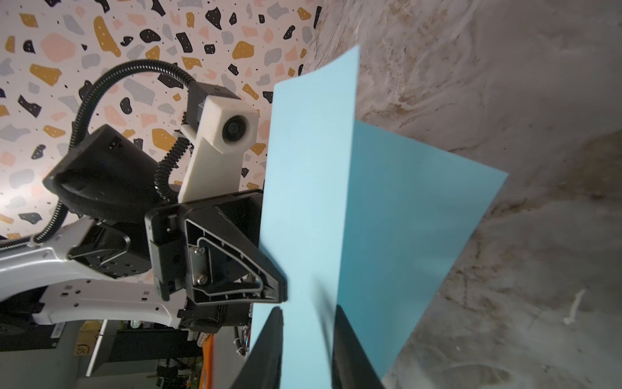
<question>I want to know how far the spot at [193, 190] is from the camera.</question>
<answer>16.4 centimetres</answer>
<question>Which is closer: the spot at [273, 212], the spot at [175, 112]?</question>
<answer>the spot at [273, 212]</answer>
<question>Please report the distance between the lens and the spot at [168, 40].</question>
<answer>54.9 centimetres</answer>
<question>I need the actual distance from the spot at [330, 373] to the spot at [71, 95], not the on-screen one.</question>
<answer>78.4 centimetres</answer>
<question>Work out how far the spot at [341, 187] is from the camera's viewpoint.</question>
<answer>7.7 centimetres</answer>
